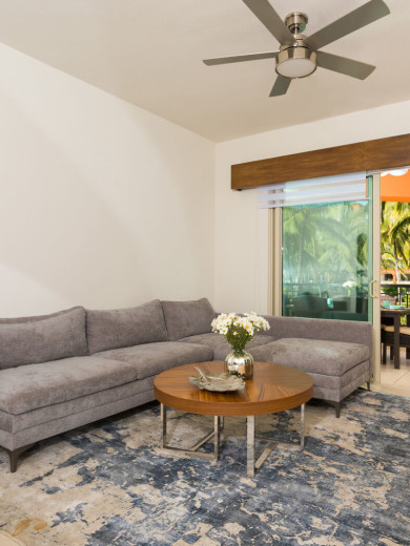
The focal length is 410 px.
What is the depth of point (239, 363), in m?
2.766
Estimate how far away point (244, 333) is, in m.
2.742
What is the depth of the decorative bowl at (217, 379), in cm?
248.6
